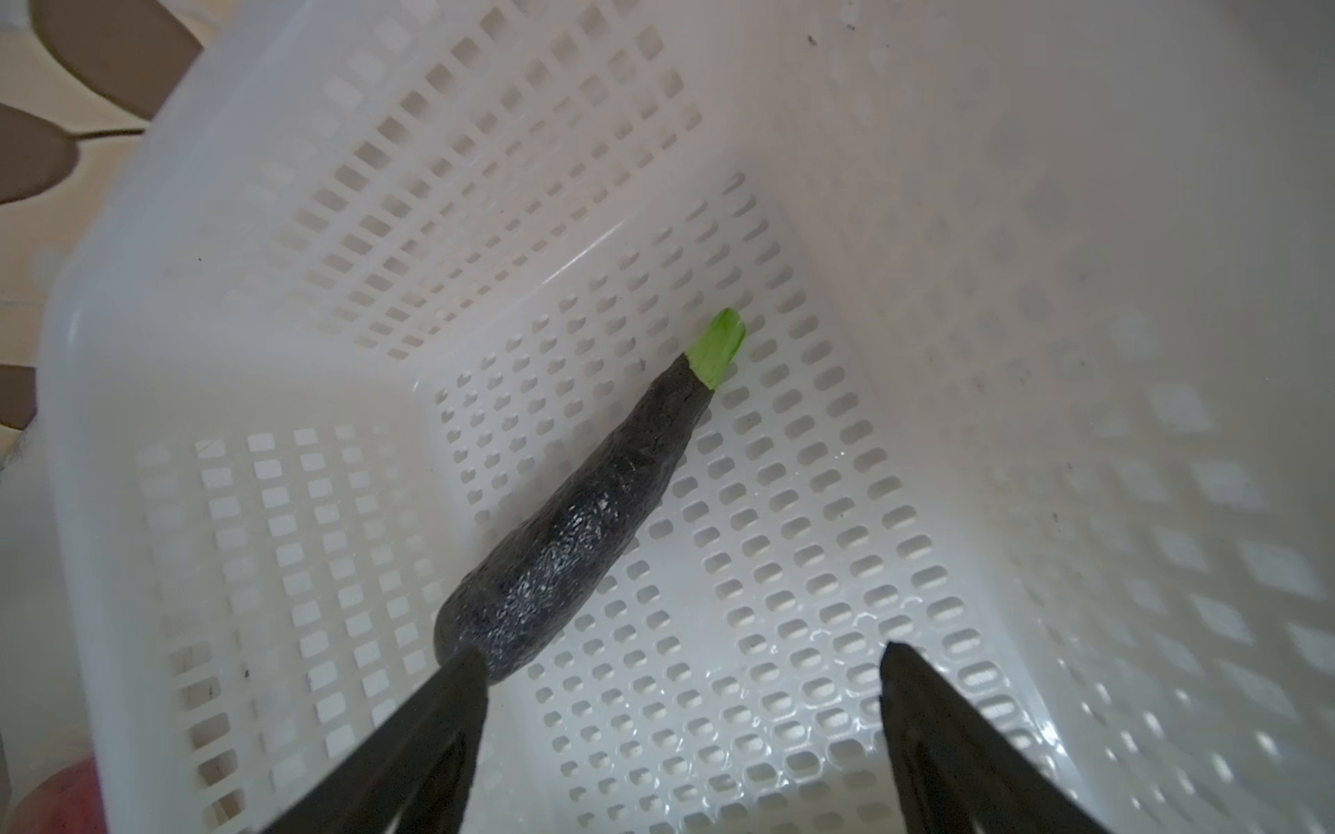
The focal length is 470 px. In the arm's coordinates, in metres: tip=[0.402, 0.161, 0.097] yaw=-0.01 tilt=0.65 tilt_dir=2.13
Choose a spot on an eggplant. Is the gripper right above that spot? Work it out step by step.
Eggplant: at (571, 534)
Going straight down, the gripper lands at: (762, 570)
Offset right in the image ≈ -0.057 m
Offset up in the image ≈ 0.014 m
Image right, in the arm's axes = (cos(yaw), sin(yaw)) = (cos(-0.01), sin(-0.01)) = (1.000, -0.010)
Image up, in the arm's axes = (-sin(yaw), cos(yaw)) = (0.010, 1.000)
Move = offset right × image right + offset up × image up = -0.057 × (1.000, -0.010) + 0.014 × (0.010, 1.000) = (-0.057, 0.015) m
New position = tip + move = (0.402, 0.161) + (-0.057, 0.015) = (0.345, 0.176) m
Distance to move = √((-0.057)² + 0.015²) = 0.059 m
Lined up (within 0.02 m)? 0.059 ≥ 0.02, so no
